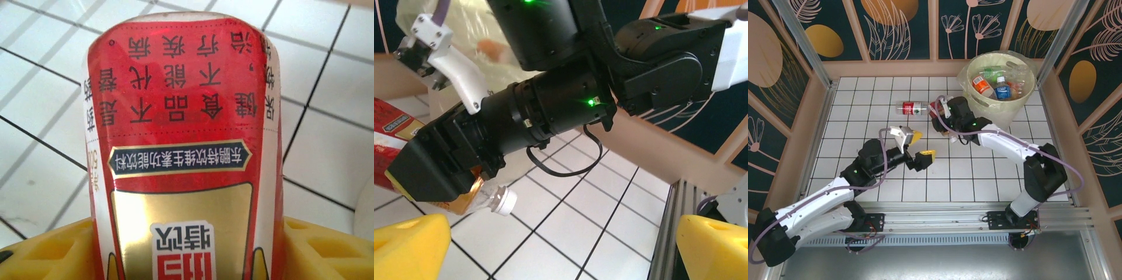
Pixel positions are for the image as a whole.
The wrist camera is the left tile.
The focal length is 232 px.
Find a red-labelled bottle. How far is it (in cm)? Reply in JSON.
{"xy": [184, 146], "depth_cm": 6.0}
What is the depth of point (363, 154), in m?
0.254
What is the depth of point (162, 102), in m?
0.061
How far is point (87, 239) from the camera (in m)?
0.070
